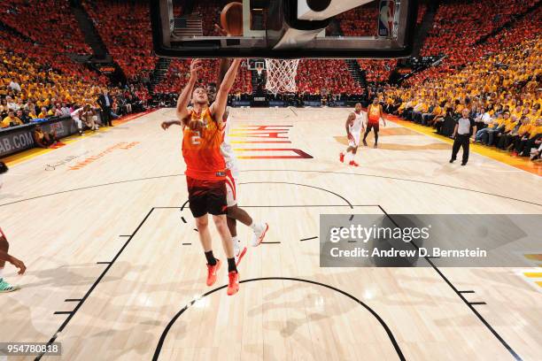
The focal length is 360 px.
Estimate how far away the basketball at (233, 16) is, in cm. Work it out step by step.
Opposite edges: (231, 2), (231, 36)
Real span ≈ 26.9 cm
Span in the image = 36 − 2 = 34 px
Depth = focal length × real span ÷ span in the image = 360 × 26.9 ÷ 34 = 284.8 cm
